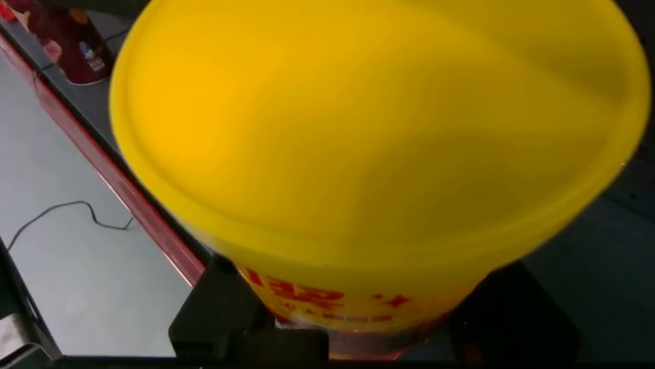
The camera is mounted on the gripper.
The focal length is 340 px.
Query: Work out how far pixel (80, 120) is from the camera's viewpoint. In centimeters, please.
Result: 39.0
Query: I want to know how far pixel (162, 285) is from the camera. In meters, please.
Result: 1.169
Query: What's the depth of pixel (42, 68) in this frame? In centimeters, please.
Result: 44.1
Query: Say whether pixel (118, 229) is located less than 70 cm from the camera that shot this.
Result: no
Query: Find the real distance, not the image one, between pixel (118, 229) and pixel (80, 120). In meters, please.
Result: 1.076
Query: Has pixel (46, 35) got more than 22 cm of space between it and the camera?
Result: yes
